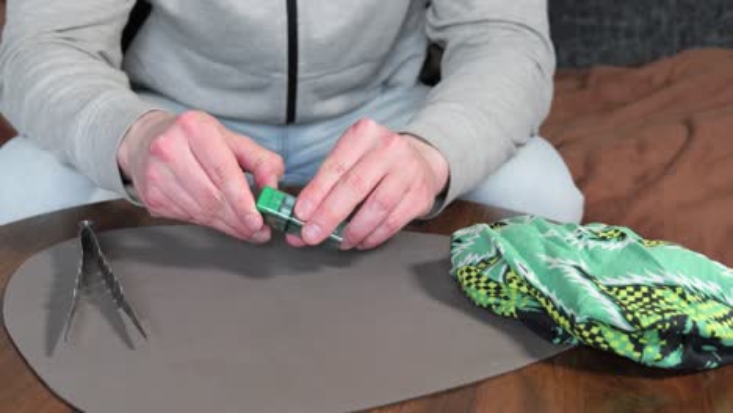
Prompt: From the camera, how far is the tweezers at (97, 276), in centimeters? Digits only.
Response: 120

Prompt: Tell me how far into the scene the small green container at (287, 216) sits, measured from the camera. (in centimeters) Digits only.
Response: 118

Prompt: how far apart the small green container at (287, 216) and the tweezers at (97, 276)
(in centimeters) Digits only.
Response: 18

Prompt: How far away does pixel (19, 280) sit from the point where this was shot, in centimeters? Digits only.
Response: 119

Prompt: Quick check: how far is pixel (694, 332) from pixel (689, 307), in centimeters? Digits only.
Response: 2

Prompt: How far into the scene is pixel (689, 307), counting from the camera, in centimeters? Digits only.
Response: 107

